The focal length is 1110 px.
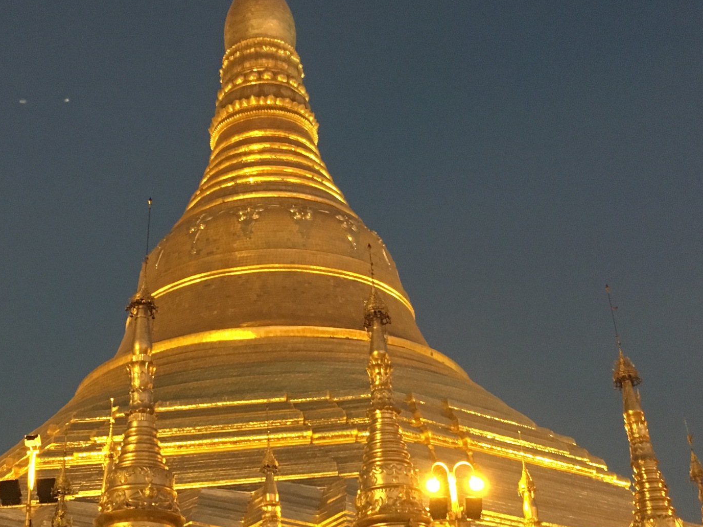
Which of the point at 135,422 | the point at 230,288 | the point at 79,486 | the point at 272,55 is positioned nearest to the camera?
the point at 135,422

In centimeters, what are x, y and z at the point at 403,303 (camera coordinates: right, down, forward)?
(183, 141, 3962)

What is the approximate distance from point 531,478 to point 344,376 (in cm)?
636

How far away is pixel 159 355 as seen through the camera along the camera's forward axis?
34.3 meters

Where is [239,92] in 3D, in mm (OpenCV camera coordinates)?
(-4312, -6584, 42683)

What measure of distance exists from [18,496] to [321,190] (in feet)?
85.8

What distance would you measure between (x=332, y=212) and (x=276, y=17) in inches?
421

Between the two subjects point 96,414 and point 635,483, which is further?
point 96,414

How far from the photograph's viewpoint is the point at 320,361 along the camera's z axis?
106ft

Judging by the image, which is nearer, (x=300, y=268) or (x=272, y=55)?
(x=300, y=268)

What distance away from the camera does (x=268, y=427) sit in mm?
28017

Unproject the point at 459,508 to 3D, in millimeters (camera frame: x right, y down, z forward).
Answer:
(1338, 3062, 13918)

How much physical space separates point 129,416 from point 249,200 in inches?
1079

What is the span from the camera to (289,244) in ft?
120

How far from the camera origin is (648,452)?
13.4m

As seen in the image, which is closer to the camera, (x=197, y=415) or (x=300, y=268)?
(x=197, y=415)

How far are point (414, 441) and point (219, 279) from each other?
11.1 m

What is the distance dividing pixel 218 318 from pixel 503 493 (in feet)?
38.5

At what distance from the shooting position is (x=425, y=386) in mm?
32039

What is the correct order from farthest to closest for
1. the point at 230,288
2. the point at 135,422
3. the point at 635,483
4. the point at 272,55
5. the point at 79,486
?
the point at 272,55
the point at 230,288
the point at 79,486
the point at 635,483
the point at 135,422

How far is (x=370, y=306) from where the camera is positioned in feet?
39.8

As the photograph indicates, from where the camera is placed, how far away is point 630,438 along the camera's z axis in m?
13.7

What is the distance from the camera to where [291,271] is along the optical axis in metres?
35.8
